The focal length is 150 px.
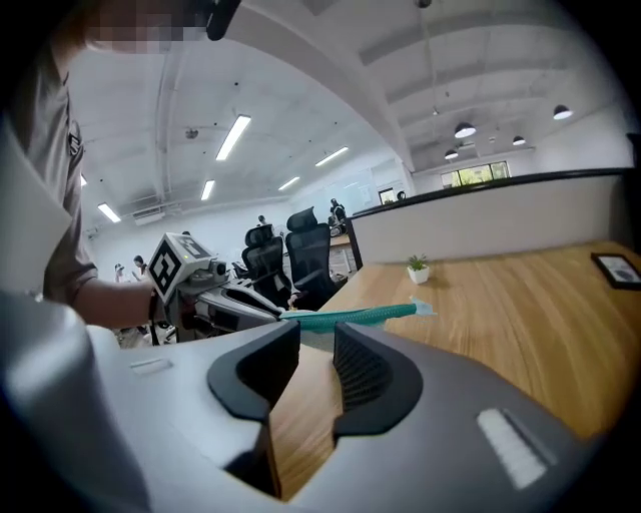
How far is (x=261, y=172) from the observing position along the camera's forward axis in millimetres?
5410

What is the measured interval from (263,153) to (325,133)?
2.043 metres

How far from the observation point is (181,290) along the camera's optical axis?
135 millimetres

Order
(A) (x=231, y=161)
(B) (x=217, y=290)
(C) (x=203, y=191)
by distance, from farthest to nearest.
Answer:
(A) (x=231, y=161), (C) (x=203, y=191), (B) (x=217, y=290)

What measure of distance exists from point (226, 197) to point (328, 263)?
5646mm

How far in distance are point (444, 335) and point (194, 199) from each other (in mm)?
6428

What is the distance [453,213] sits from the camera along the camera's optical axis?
447 millimetres

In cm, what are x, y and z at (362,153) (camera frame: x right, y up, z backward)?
(149.8, 344.5, -472.9)

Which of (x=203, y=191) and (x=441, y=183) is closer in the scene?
(x=203, y=191)

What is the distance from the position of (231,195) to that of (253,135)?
2.733 metres

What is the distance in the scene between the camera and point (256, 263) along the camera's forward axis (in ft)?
4.417

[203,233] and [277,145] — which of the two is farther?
[203,233]

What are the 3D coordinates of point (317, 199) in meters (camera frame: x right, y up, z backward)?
(-0.076, 2.051, -5.903)

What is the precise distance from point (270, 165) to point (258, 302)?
6.157 metres

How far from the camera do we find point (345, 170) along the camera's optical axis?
204.55 inches

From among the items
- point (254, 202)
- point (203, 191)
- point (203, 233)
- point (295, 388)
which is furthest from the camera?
point (254, 202)

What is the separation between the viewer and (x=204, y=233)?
4.577 meters

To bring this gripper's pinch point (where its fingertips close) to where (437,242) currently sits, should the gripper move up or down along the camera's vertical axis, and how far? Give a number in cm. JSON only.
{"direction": "up", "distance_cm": 8.4}

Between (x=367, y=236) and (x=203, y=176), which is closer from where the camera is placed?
(x=367, y=236)

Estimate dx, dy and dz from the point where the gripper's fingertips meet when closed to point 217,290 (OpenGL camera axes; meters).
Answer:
(-0.132, -0.001, -0.073)

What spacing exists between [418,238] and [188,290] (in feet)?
2.312

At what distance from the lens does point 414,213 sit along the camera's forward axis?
54.1cm

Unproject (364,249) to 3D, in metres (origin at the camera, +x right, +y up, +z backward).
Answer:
(0.221, 0.004, -0.737)

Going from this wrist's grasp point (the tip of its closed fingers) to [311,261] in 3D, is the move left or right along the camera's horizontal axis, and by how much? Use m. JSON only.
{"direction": "left", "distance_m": 0.061}

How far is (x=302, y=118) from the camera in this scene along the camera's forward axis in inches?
123.11

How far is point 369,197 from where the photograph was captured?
5017 millimetres

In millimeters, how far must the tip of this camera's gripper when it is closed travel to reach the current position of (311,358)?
257
